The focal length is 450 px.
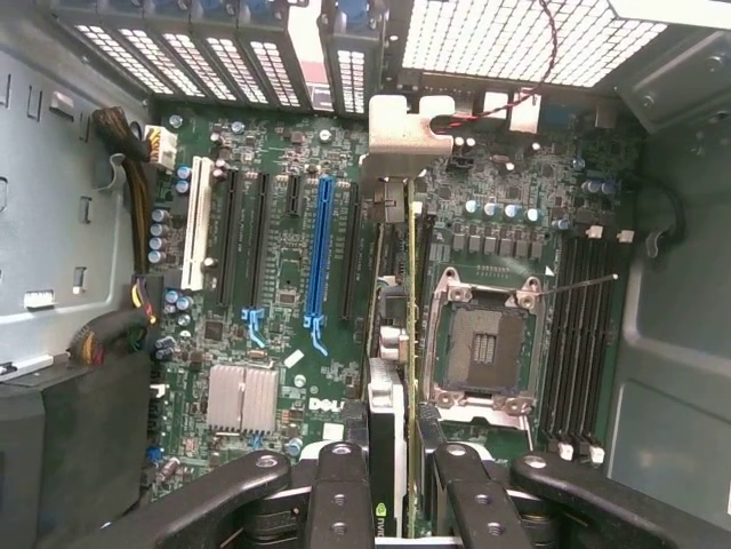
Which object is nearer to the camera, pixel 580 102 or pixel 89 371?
pixel 89 371

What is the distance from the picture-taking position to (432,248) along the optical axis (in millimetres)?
300

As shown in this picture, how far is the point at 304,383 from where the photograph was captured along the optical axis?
302 millimetres

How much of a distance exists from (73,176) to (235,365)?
14.7cm

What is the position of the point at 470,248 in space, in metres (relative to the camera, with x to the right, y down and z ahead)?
(0.070, -0.021, 0.296)

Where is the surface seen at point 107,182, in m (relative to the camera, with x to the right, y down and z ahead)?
(-0.148, -0.057, 0.258)

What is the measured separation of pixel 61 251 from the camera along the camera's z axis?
0.227 m

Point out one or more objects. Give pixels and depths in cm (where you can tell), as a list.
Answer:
- processor socket (479, 343): 30.1 cm
- heatsink (241, 396): 29.8 cm
- gpu (409, 286)

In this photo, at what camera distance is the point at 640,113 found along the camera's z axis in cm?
24.5

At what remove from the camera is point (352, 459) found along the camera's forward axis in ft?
0.344

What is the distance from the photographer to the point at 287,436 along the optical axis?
30.4 centimetres

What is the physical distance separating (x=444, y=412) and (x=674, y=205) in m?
0.187

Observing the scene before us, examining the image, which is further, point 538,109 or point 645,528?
point 538,109

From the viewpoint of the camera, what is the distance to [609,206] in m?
0.300

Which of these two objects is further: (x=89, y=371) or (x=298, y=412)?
(x=298, y=412)

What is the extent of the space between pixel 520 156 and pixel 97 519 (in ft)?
1.085

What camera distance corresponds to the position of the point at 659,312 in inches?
10.74
